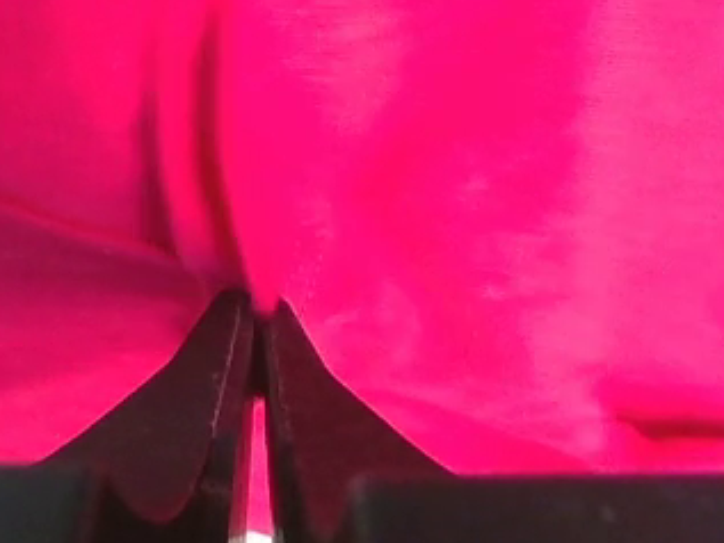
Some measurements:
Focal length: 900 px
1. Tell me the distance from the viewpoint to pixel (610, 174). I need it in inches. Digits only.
6.4
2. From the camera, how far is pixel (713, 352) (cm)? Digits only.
21.8
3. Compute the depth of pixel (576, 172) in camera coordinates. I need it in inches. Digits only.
6.2
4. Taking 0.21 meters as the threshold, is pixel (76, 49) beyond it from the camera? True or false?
False.
